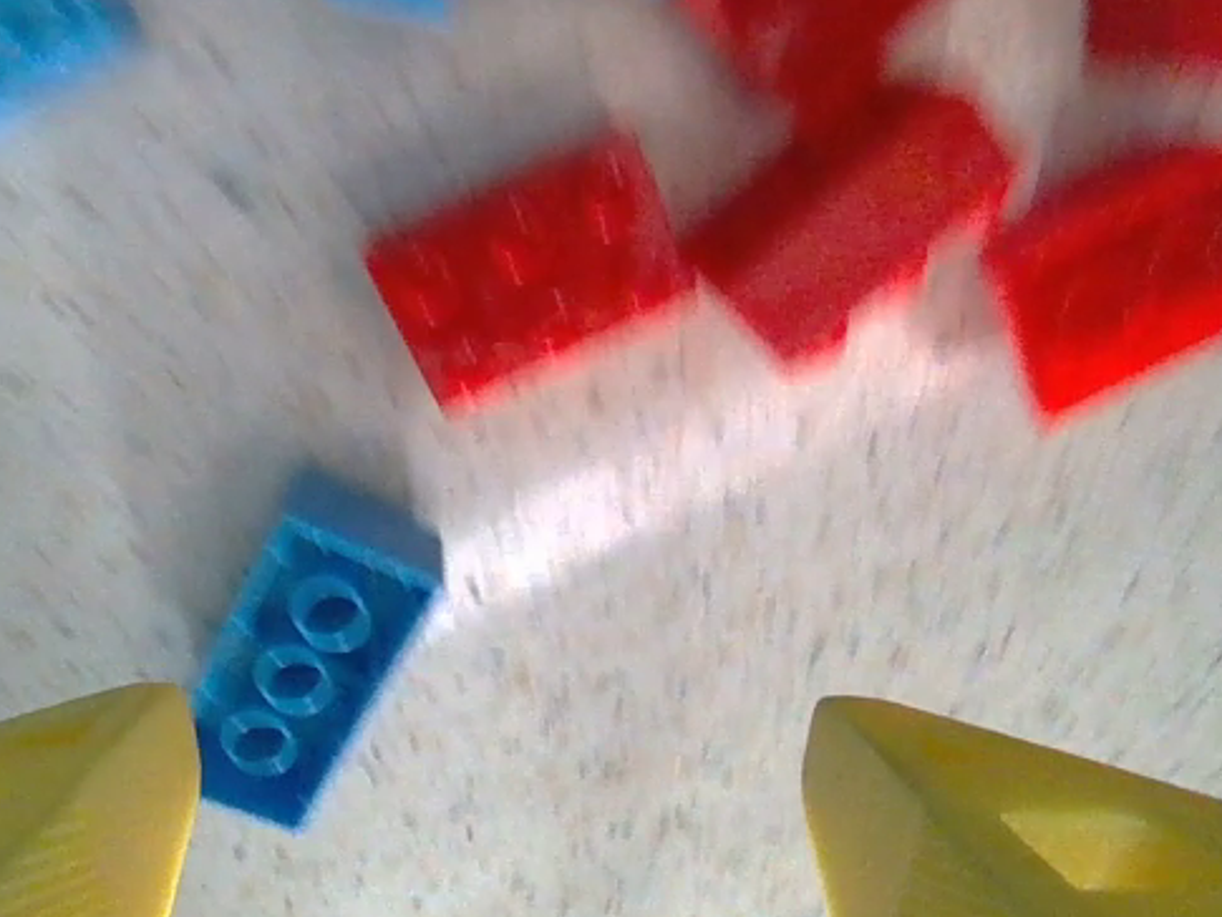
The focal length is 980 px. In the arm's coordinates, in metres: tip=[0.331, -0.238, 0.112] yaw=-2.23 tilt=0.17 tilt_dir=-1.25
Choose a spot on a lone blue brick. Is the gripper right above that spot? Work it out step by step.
Lone blue brick: at (313, 651)
Where the gripper would land: (449, 396)
Offset right in the picture ≈ -0.027 m
Offset up in the picture ≈ -0.042 m
Picture right, in the arm's axes = (cos(yaw), sin(yaw)) = (cos(-2.23), sin(-2.23)) = (-0.612, -0.790)
Picture up, in the arm's axes = (-sin(yaw), cos(yaw)) = (0.790, -0.612)
Move = offset right · picture right + offset up · picture up = -0.027 · (-0.612, -0.790) + (-0.042) · (0.790, -0.612) = (-0.017, 0.047) m
Target = tip + move = (0.331, -0.238) + (-0.017, 0.047) = (0.314, -0.191) m
Length of the move = √((-0.017)² + 0.047²) = 0.050 m
Lined up (within 0.02 m)? 0.050 ≥ 0.02, so no
